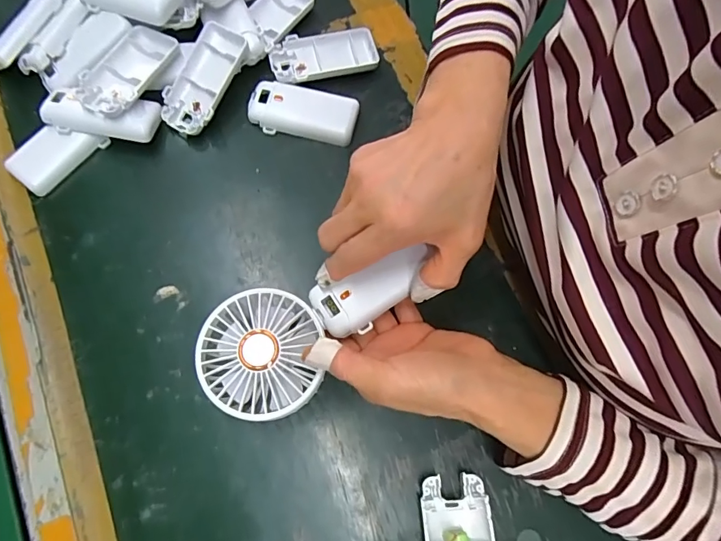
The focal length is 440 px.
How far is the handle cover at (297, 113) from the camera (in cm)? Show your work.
Edges: (248, 103), (356, 124)
Actual span ≈ 9.5 cm
Span in pixels = √((356 - 248)² + (124 - 103)²) = 110 px
Depth = focal length · actual span / span in pixels = 440 · 9.5 / 110 = 38.0 cm
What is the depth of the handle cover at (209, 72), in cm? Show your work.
Edges: (232, 31), (173, 129)
Actual span ≈ 9.9 cm
Span in pixels = √((232 - 173)² + (129 - 31)²) = 114 px
Depth = focal length · actual span / span in pixels = 440 · 9.9 / 114 = 38.2 cm
